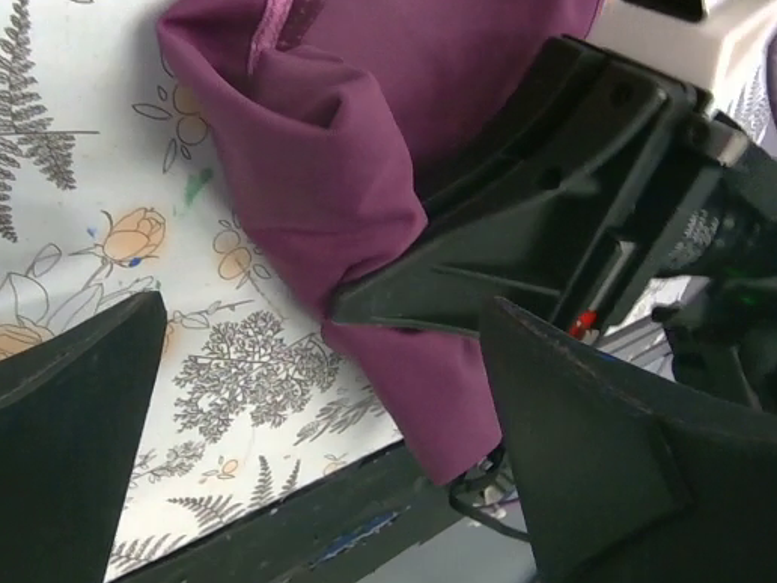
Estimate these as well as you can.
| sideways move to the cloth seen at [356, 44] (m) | right by 0.010 |
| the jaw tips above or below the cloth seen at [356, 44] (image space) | below |
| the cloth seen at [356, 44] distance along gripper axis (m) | 0.085 |
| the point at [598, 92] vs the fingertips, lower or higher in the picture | higher |
